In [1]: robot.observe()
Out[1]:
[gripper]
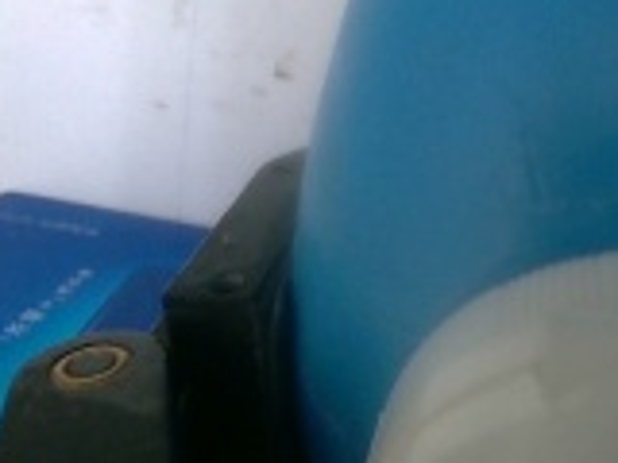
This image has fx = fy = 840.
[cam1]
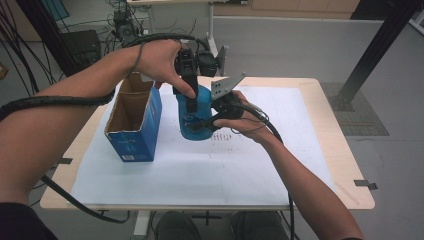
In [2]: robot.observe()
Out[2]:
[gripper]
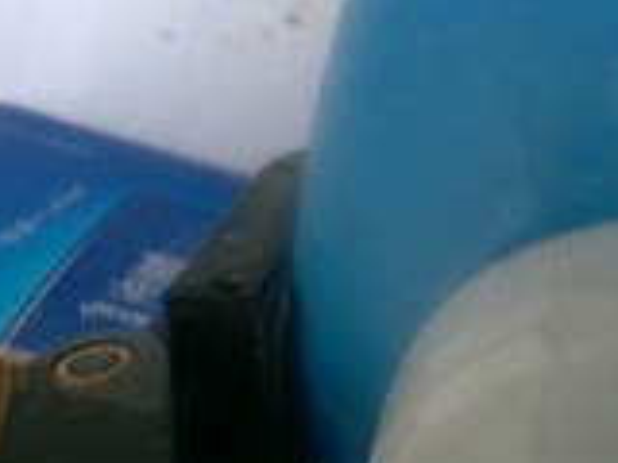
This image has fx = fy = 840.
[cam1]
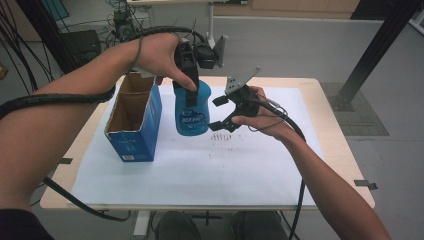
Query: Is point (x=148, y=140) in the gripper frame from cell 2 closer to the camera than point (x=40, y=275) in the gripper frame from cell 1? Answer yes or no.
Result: no
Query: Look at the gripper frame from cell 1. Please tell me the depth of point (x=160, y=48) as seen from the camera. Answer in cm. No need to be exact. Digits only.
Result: 38
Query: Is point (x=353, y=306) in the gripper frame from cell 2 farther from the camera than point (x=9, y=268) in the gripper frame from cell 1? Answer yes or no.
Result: no
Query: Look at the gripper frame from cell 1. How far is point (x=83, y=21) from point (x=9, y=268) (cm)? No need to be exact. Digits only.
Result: 11
